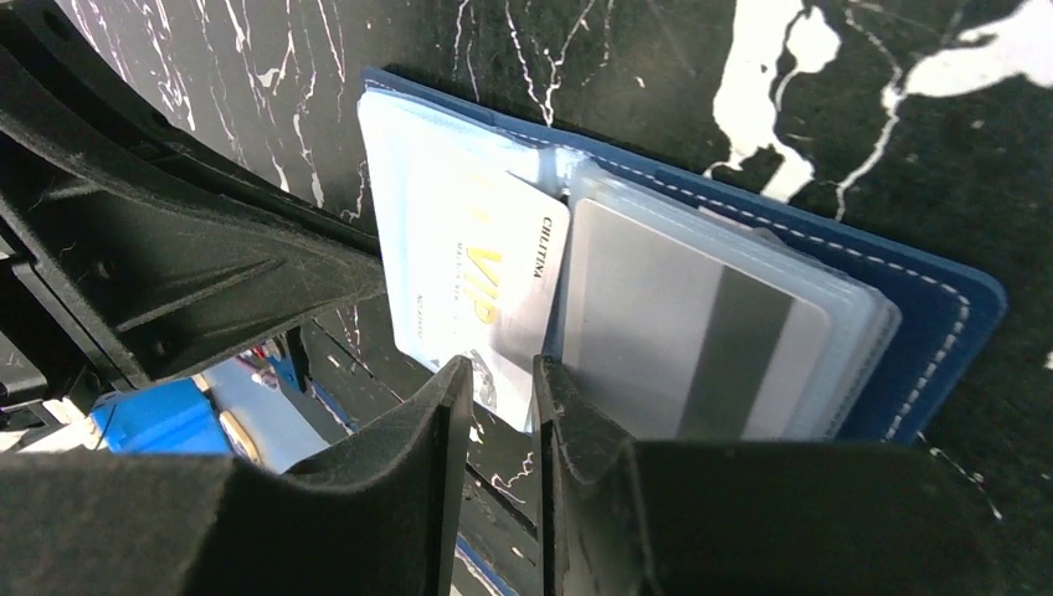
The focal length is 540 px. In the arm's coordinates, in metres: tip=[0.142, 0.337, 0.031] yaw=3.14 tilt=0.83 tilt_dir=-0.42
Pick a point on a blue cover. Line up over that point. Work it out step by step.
Blue cover: pixel (949, 297)
Where the gripper would land: (518, 355)
Error right in the image: about 0.085 m
Error up in the image: about 0.052 m
Image right, in the arm's axes = (cos(yaw), sin(yaw)) = (cos(3.14), sin(3.14)) = (-1.000, 0.002)
Image up, in the arm's axes = (-sin(yaw), cos(yaw)) = (-0.002, -1.000)
Move = error right * image right + error up * image up = 0.085 * (-1.000, 0.002) + 0.052 * (-0.002, -1.000) = (-0.085, -0.052) m
Target = tip + move = (0.142, 0.337) + (-0.085, -0.052) = (0.057, 0.285) m
Length of the move = sqrt((-0.085)^2 + (-0.052)^2) = 0.100 m
Already lined up (within 0.02 m)? 0.100 >= 0.02, so no
